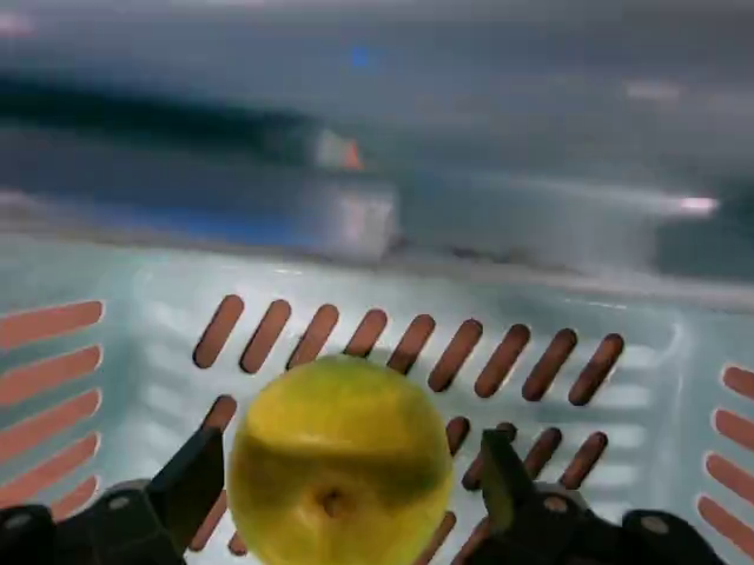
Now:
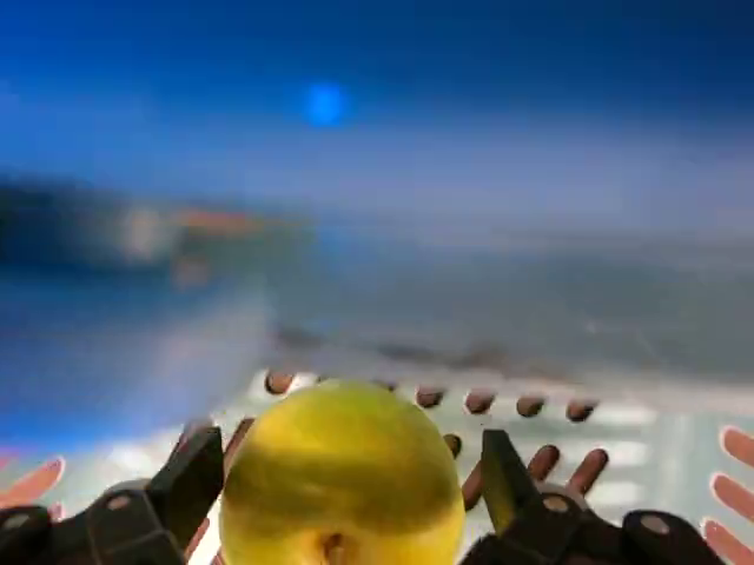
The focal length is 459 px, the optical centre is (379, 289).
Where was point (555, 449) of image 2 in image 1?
[557, 430]
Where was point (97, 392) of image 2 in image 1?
[131, 370]
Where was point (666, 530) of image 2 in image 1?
on the gripper
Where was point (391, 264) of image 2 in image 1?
[407, 255]
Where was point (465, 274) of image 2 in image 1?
[476, 265]
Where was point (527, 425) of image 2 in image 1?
[531, 408]
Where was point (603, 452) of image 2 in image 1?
[603, 435]
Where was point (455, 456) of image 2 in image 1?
[463, 437]
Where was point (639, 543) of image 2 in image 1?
on the gripper
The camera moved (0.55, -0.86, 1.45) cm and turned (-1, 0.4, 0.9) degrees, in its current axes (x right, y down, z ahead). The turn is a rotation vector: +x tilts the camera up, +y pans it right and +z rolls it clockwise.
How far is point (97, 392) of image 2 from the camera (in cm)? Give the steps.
In image 1: (131, 370)
Lens distortion: small
Corrected for the turn = (131, 370) rotated by (1, -0.4, -0.9) degrees = (129, 366)
Shift in x = 129 - 97 = 32 px
Pixels from centre = 129 - 379 = -250 px
Depth = (focal length * move right - pixels from centre * move ahead) / shift = (459 * 0.55 - (-250) * 1.45) / 32 = (252.45 - (-362.5)) / 32 = 614.95 / 32 = 19.2 cm
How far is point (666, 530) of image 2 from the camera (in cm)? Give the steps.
In image 1: it moves with the camera, so can't triangulate
Depth: about 8.7 cm
